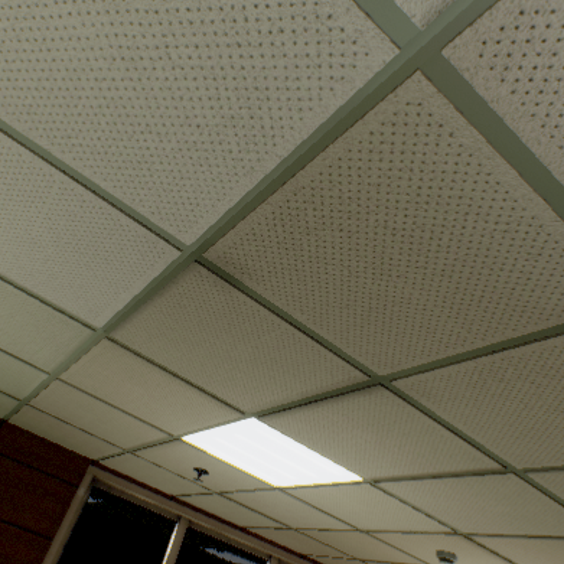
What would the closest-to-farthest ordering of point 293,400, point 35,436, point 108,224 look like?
point 108,224
point 293,400
point 35,436

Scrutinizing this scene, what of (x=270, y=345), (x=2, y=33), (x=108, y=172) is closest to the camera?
(x=2, y=33)

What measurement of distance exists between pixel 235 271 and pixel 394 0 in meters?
1.01

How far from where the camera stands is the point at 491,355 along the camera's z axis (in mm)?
1713

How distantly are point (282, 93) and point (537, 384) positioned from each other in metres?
1.44

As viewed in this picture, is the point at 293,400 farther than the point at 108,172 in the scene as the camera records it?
Yes

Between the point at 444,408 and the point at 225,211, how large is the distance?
1362 mm

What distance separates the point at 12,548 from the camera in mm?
4125

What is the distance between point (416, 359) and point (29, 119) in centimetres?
159

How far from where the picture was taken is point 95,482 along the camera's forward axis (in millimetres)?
4912

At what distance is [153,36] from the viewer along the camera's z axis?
1064mm

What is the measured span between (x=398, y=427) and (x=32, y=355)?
2.26 meters

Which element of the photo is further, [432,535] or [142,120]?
[432,535]

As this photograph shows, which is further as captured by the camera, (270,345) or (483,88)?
(270,345)

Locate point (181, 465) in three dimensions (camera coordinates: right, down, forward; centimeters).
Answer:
(-90, 163, 404)

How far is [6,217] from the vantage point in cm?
176

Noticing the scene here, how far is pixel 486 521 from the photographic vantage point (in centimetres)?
314

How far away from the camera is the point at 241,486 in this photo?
409 centimetres

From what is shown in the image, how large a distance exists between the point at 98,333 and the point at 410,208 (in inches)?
71.0

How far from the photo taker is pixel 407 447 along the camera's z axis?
2.53 metres

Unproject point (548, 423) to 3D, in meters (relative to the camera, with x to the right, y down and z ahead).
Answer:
(1.10, 0.59, 1.98)

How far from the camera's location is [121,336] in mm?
2336

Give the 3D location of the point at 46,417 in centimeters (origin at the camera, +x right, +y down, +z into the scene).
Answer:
(-208, 120, 395)
